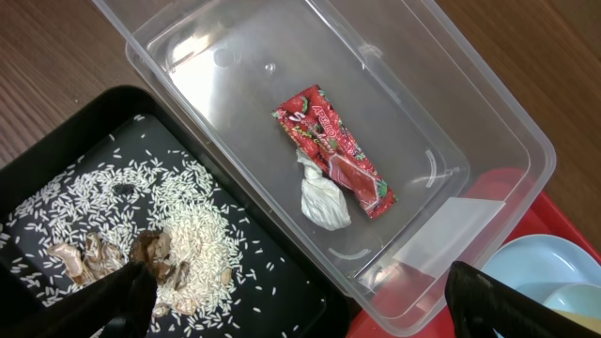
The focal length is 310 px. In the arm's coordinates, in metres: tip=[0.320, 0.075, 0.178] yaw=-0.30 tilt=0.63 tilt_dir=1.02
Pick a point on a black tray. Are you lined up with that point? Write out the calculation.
Black tray: pixel (307, 303)
Where the gripper would land if lowered straight down: (263, 237)
Gap right in the picture ≈ 0.042 m
Gap up in the picture ≈ -0.060 m
Picture right, in the arm's axes = (cos(yaw), sin(yaw)) = (cos(-0.30), sin(-0.30)) = (0.955, -0.296)
Picture up, in the arm's axes = (-sin(yaw), cos(yaw)) = (0.296, 0.955)
Move = gap right · picture right + gap up · picture up = 0.042 · (0.955, -0.296) + (-0.060) · (0.296, 0.955) = (0.022, -0.070) m
New position = tip + move = (0.320, 0.075) + (0.022, -0.070) = (0.342, 0.005) m
Distance to move = √(0.022² + (-0.070)²) = 0.073 m
Lined up (within 0.02 m)? 0.073 ≥ 0.02, so no
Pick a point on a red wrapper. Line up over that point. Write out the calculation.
Red wrapper: pixel (307, 116)
Where the gripper would land if lowered straight down: (263, 237)
Gap right in the picture ≈ 0.037 m
Gap up in the picture ≈ 0.109 m
Picture right, in the arm's axes = (cos(yaw), sin(yaw)) = (cos(-0.30), sin(-0.30)) = (0.955, -0.296)
Picture up, in the arm's axes = (-sin(yaw), cos(yaw)) = (0.296, 0.955)
Move = gap right · picture right + gap up · picture up = 0.037 · (0.955, -0.296) + 0.109 · (0.296, 0.955) = (0.068, 0.093) m
New position = tip + move = (0.320, 0.075) + (0.068, 0.093) = (0.388, 0.168) m
Distance to move = √(0.068² + 0.093²) = 0.115 m
Lined up before the move (within 0.02 m)? 0.115 ≥ 0.02, so no
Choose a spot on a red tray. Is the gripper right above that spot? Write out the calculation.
Red tray: pixel (546, 220)
Where the gripper would land if lowered straight down: (263, 237)
Gap right in the picture ≈ 0.305 m
Gap up in the picture ≈ 0.017 m
Picture right, in the arm's axes = (cos(yaw), sin(yaw)) = (cos(-0.30), sin(-0.30)) = (0.955, -0.296)
Picture up, in the arm's axes = (-sin(yaw), cos(yaw)) = (0.296, 0.955)
Move = gap right · picture right + gap up · picture up = 0.305 · (0.955, -0.296) + 0.017 · (0.296, 0.955) = (0.296, -0.074) m
New position = tip + move = (0.320, 0.075) + (0.296, -0.074) = (0.616, 0.001) m
Distance to move = √(0.296² + (-0.074)²) = 0.305 m
Lined up (within 0.02 m)? 0.305 ≥ 0.02, so no
